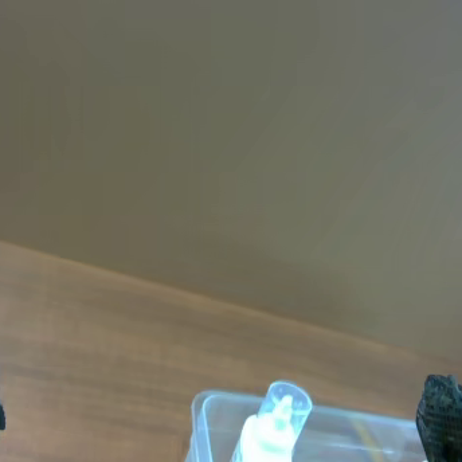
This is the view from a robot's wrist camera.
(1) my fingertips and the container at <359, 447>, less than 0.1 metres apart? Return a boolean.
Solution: False
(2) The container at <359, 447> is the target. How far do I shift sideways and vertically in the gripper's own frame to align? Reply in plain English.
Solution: In the tool frame, pointing the fingers straight at the container at <359, 447> calls for a shift of 5.1 inches right and 10.0 inches down.
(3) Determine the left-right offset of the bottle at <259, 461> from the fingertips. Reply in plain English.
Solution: The lateral move that lines the hand up with the bottle at <259, 461> is 1.2 inches right.
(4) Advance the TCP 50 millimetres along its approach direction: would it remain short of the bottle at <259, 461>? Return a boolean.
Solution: True
